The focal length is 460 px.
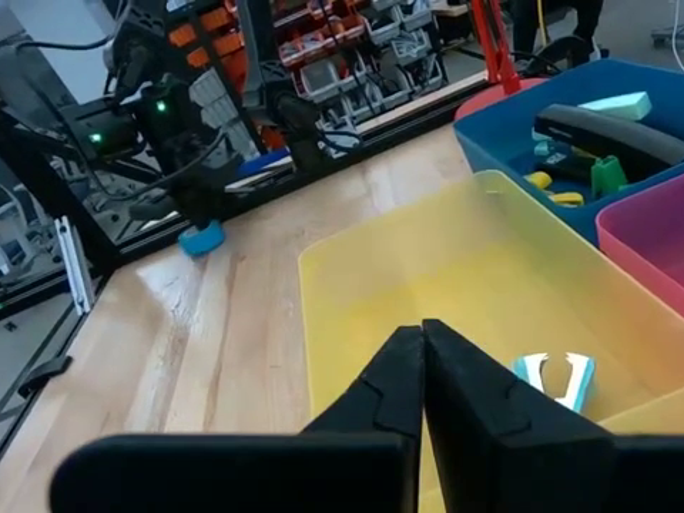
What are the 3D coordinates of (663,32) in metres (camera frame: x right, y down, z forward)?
(2.034, -1.423, 2.758)

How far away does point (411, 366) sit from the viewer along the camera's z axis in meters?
0.078

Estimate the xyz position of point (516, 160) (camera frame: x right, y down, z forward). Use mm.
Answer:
(200, -110, 513)

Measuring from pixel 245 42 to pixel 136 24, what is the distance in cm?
14.5

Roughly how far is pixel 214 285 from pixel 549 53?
578 mm

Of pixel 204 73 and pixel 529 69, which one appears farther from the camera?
pixel 204 73

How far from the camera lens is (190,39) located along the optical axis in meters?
2.503

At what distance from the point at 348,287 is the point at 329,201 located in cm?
24.8

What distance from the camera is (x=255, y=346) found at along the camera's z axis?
437 millimetres

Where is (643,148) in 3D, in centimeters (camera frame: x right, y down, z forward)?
(24.4, -8.7, 35.4)

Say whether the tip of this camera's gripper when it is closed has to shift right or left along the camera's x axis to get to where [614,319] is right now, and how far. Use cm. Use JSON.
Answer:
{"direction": "right", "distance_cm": 14.3}

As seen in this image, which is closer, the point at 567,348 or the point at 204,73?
the point at 567,348

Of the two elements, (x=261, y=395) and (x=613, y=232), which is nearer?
(x=613, y=232)

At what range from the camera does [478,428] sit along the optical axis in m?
0.062

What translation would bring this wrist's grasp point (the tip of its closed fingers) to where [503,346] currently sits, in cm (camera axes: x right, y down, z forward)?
(9.5, 4.4, 20.6)

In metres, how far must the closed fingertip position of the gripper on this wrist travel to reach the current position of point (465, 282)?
0.291

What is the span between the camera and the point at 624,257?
25.5 cm

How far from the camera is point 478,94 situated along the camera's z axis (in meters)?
0.664

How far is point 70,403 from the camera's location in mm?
487

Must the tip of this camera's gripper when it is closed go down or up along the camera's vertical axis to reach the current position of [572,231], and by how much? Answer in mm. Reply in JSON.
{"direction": "up", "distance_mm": 35}

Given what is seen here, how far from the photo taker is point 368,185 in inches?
24.97

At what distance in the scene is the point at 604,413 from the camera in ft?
0.799

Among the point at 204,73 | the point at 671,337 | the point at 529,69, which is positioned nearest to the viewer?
the point at 671,337

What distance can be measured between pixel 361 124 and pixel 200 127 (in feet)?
0.944

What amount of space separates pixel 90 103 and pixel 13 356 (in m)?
2.721

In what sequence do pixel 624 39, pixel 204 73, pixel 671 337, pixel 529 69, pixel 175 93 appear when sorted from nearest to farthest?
pixel 671 337 < pixel 175 93 < pixel 529 69 < pixel 204 73 < pixel 624 39

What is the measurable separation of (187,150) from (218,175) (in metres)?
0.050
